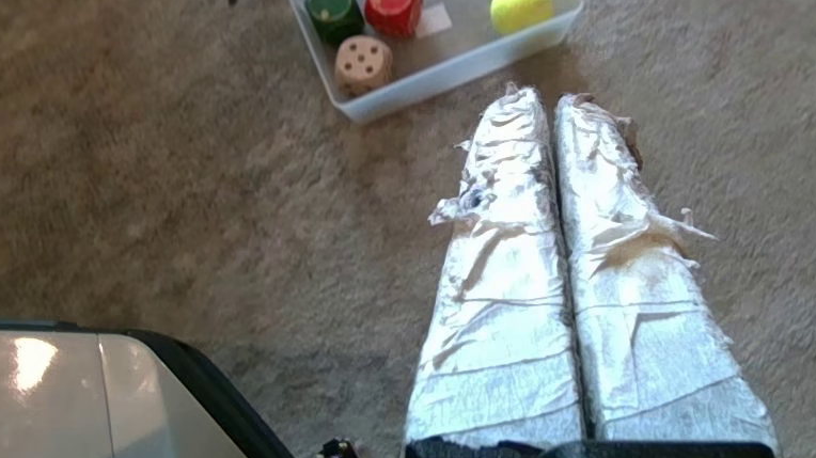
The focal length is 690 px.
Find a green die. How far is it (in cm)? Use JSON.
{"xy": [331, 11], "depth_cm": 70.5}
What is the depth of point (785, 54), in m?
0.76
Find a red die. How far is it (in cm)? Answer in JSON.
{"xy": [394, 5], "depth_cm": 71.1}
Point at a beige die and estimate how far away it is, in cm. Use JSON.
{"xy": [363, 65], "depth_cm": 68.9}
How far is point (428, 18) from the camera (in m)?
0.76
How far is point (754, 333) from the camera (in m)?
0.66
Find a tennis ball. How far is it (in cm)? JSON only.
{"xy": [522, 5], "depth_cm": 70.8}
